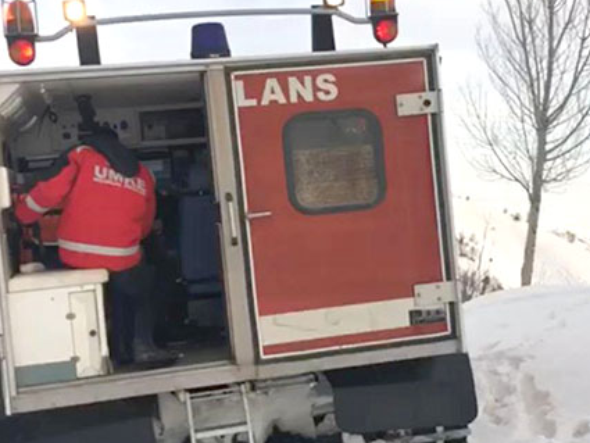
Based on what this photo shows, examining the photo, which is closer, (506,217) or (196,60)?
(196,60)

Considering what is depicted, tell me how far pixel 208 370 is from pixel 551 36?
14771 millimetres

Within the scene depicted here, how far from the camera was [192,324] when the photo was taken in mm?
7446

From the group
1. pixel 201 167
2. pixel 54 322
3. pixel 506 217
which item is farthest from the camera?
pixel 506 217

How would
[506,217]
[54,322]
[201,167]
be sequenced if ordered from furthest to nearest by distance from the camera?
[506,217] > [201,167] > [54,322]

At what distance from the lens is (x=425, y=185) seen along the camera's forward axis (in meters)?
5.44

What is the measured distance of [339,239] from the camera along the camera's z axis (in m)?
5.38

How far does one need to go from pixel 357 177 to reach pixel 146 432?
6.54 ft

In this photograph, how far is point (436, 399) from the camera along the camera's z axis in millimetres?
5676

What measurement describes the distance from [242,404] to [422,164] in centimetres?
186

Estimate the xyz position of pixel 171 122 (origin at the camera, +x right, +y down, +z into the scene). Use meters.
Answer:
(-1.01, -0.81, 7.44)

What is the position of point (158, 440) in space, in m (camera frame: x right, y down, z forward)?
(-0.85, 1.38, 5.67)

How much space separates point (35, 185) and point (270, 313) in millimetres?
1655

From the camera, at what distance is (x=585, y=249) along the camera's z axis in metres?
39.4

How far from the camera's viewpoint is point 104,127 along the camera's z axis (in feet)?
20.1

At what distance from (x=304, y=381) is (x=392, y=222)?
1.18 m

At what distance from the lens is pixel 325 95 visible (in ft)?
17.6

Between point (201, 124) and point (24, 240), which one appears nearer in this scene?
point (24, 240)

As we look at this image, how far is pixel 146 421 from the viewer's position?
5.42 meters

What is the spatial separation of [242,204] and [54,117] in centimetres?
241

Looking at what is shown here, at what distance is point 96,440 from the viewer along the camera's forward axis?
17.6ft

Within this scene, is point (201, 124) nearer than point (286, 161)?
No

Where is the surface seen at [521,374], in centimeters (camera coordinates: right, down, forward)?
(182, 123, 706)
